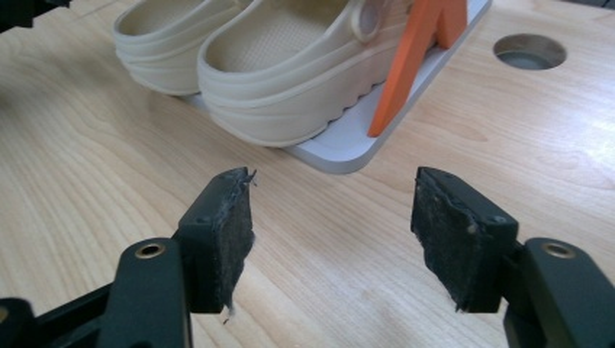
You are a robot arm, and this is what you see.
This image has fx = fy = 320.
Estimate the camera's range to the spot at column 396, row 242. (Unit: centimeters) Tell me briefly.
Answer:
About 16.7 centimeters from the camera.
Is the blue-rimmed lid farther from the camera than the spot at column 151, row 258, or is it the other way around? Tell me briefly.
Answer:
This photo doesn't show any blue-rimmed lid.
